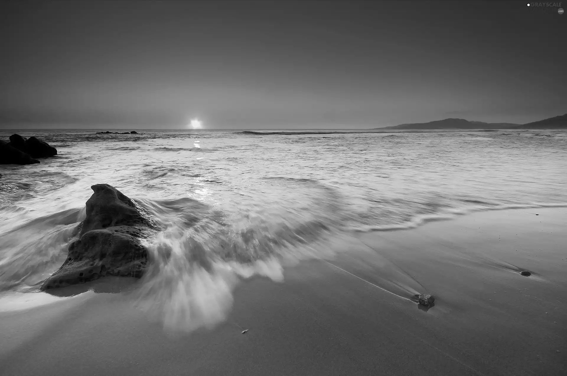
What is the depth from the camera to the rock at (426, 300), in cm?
185.5
